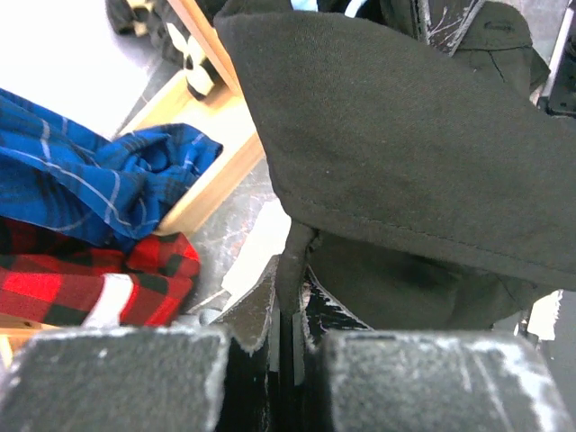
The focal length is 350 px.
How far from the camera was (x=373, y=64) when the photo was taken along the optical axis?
0.080 m

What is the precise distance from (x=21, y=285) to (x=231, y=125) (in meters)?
0.403

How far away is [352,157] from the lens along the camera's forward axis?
0.084 m

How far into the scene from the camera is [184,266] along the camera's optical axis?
461 millimetres

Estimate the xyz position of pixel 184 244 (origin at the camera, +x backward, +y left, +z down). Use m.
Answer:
(-0.470, 0.146, 0.039)

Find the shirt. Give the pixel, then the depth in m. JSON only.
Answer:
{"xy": [405, 144], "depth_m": 0.083}

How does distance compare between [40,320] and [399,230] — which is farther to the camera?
[40,320]

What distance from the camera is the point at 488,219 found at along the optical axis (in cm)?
8.9

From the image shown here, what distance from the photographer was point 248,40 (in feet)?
0.275

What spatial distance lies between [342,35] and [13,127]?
0.355 metres

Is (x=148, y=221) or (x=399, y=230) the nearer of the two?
(x=399, y=230)

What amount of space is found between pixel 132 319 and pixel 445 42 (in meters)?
0.355

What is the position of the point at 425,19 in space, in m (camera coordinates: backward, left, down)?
(-0.160, -0.060, -0.090)

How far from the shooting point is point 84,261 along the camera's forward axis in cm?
39.0

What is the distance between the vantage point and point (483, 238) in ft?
0.294

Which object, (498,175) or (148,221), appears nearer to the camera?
(498,175)

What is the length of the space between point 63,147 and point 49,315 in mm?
173

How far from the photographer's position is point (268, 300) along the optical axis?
9.4 centimetres
